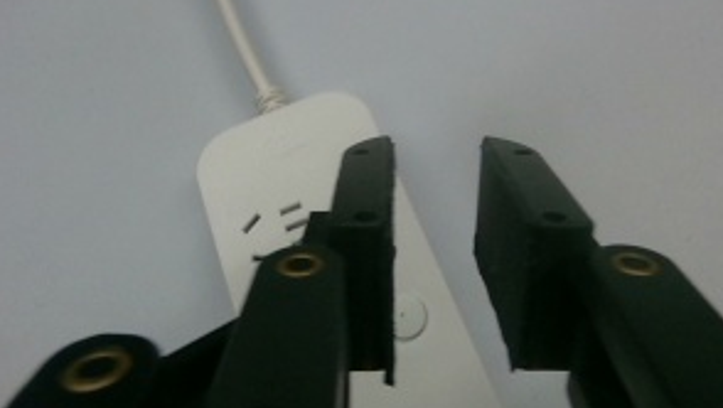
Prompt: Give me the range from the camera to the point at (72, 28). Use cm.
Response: That's 28.1 centimetres.

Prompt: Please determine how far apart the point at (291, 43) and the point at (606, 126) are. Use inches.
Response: roughly 5.8 inches

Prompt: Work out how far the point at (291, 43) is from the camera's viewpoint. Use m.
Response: It's roughly 0.255 metres from the lens.

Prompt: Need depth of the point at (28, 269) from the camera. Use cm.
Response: Close to 23.5 centimetres.

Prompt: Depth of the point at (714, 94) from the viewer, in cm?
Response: Estimated at 21.1 centimetres.

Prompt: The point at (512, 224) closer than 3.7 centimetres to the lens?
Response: No.

